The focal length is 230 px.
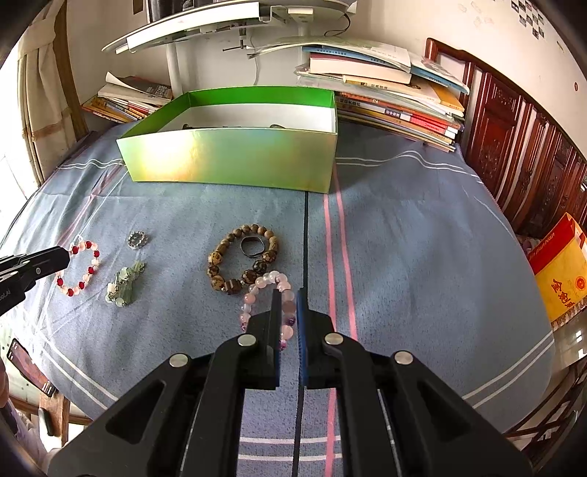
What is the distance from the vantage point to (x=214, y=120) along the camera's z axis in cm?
36.2

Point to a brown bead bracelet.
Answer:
(239, 259)

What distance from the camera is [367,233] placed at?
0.682ft

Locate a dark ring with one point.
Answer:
[252,245]

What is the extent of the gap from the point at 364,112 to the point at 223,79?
42.3cm

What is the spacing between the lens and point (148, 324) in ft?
0.474

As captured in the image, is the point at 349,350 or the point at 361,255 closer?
the point at 349,350

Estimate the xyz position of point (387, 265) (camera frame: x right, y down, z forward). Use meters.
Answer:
(0.086, 0.024, 0.185)

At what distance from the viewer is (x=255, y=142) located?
0.204 meters

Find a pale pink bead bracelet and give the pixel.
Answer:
[257, 290]

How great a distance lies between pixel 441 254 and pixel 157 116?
1.409ft

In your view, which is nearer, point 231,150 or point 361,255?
point 361,255

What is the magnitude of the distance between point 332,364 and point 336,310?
0.097 metres

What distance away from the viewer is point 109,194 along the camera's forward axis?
25.3cm

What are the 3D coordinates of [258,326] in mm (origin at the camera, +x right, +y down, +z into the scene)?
(-13, 35, 85)

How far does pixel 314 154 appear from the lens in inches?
8.13

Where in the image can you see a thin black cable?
(305, 239)

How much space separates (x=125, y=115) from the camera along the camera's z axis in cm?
42.2

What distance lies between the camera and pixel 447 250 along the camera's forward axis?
0.195 meters

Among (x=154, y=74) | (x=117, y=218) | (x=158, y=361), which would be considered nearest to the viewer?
(x=158, y=361)

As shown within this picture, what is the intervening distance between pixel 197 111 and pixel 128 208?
244mm
